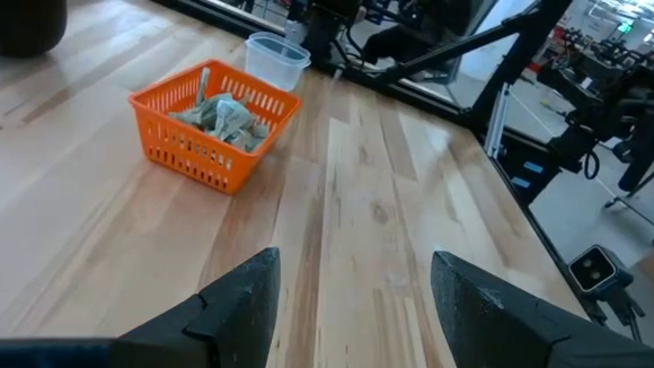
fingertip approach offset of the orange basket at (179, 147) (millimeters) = 205
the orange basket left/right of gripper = left
